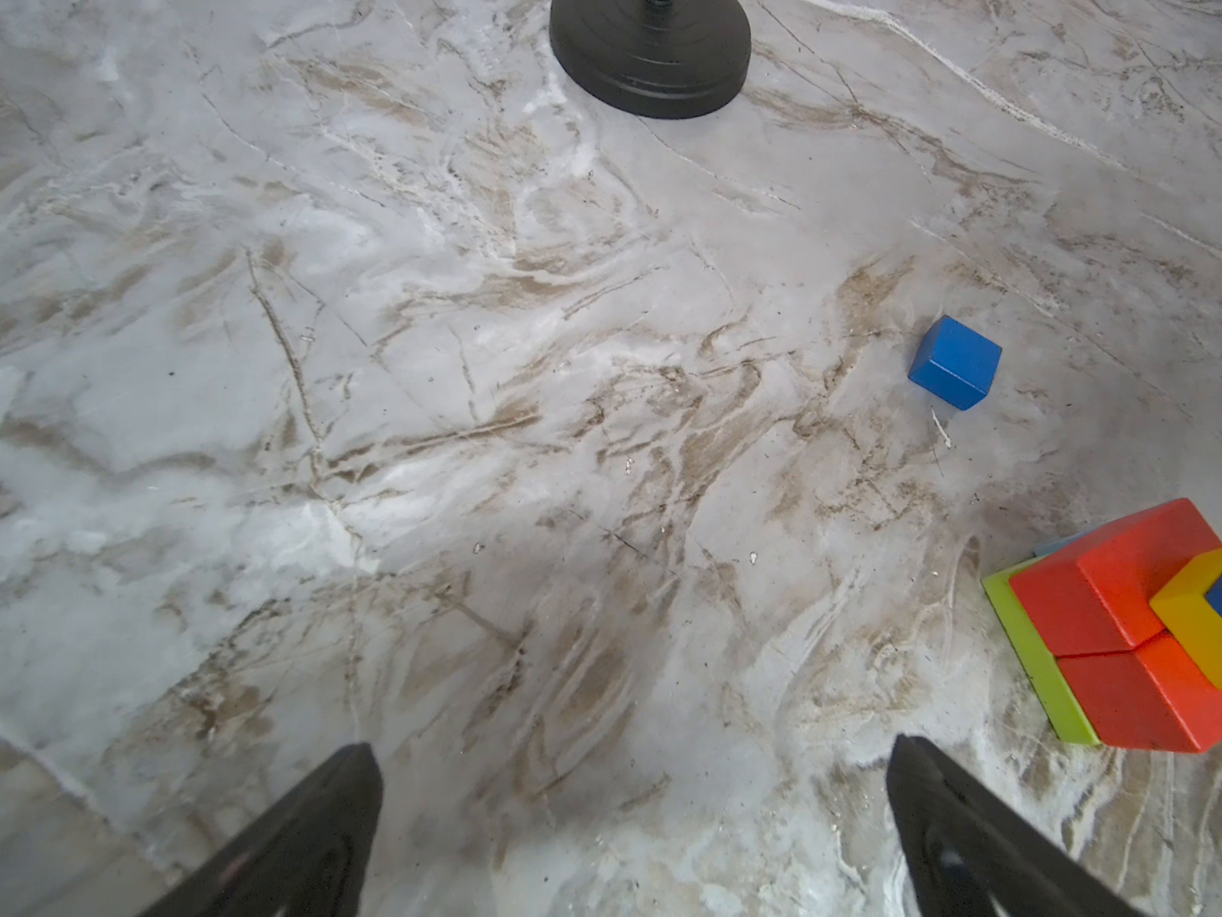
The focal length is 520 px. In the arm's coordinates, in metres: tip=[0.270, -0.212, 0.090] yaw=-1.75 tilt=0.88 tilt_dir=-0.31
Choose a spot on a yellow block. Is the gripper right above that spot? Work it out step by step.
Yellow block: pixel (1215, 647)
Where the gripper would land: (593, 754)
Offset right in the image ≈ 0.180 m
Offset up in the image ≈ 0.028 m
Image right, in the arm's axes = (cos(yaw), sin(yaw)) = (cos(-1.75), sin(-1.75)) = (-0.178, -0.984)
Image up, in the arm's axes = (-sin(yaw), cos(yaw)) = (0.984, -0.178)
Move = offset right × image right + offset up × image up = 0.180 × (-0.178, -0.984) + 0.028 × (0.984, -0.178) = (-0.004, -0.182) m
Goal = tip + move = (0.270, -0.212) + (-0.004, -0.182) = (0.266, -0.394) m
Length of the move = √((-0.004)² + (-0.182)²) = 0.182 m
Lined up (within 0.02 m)? 0.182 ≥ 0.02, so no
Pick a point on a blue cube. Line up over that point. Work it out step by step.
Blue cube: pixel (955, 364)
Where the gripper would land: (593, 754)
Offset right in the image ≈ 0.155 m
Offset up in the image ≈ 0.145 m
Image right, in the arm's axes = (cos(yaw), sin(yaw)) = (cos(-1.75), sin(-1.75)) = (-0.178, -0.984)
Image up, in the arm's axes = (-sin(yaw), cos(yaw)) = (0.984, -0.178)
Move = offset right × image right + offset up × image up = 0.155 × (-0.178, -0.984) + 0.145 × (0.984, -0.178) = (0.115, -0.178) m
Goal = tip + move = (0.270, -0.212) + (0.115, -0.178) = (0.385, -0.390) m
Length of the move = √(0.115² + (-0.178)²) = 0.212 m
Lined up to begin with (within 0.02 m)? 0.212 ≥ 0.02, so no
